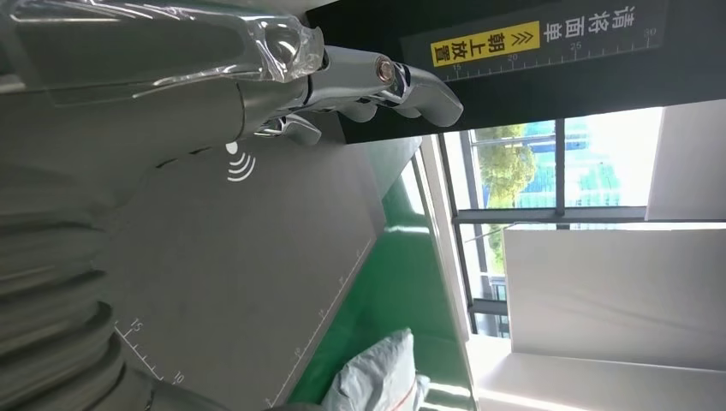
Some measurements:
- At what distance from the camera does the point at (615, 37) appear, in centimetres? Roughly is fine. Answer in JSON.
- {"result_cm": 27}
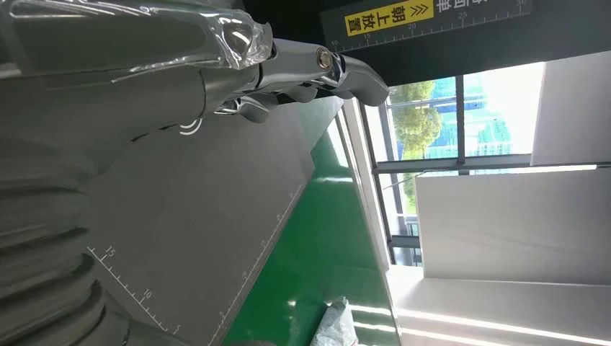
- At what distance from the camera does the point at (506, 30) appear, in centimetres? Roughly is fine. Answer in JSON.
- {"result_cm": 29}
